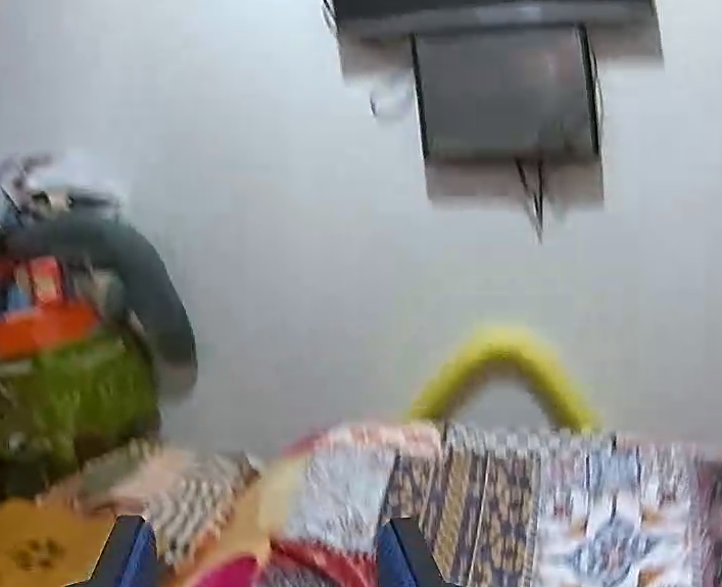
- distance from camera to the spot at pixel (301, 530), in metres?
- Around 0.721 metres.
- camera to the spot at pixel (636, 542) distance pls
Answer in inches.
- Looks like 24.6 inches.
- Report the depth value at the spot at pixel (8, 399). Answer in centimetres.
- Close to 142.6 centimetres.
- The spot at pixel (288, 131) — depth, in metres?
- It's about 1.555 metres away.
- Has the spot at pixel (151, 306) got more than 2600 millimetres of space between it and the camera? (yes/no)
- No
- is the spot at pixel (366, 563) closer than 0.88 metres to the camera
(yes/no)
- Yes
